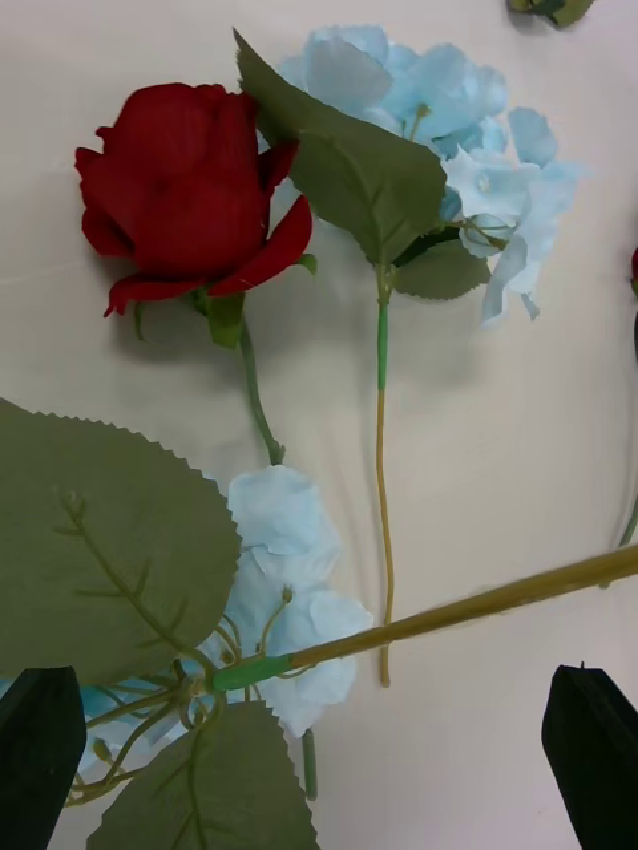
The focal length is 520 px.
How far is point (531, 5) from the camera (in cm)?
37.4
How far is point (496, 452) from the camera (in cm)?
33.5
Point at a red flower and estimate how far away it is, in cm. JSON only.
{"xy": [186, 187], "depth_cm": 17.5}
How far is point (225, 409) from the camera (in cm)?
24.3
